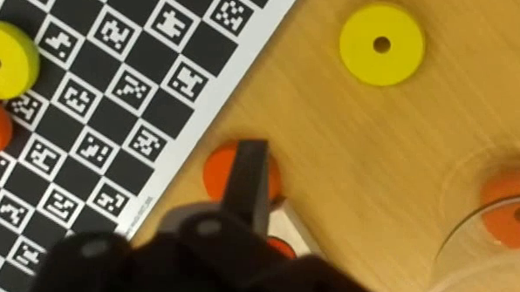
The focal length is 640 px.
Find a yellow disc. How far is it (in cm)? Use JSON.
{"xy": [383, 37], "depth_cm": 27.8}
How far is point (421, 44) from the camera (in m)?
0.272
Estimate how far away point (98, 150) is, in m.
0.315
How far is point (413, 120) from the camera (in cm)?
29.3
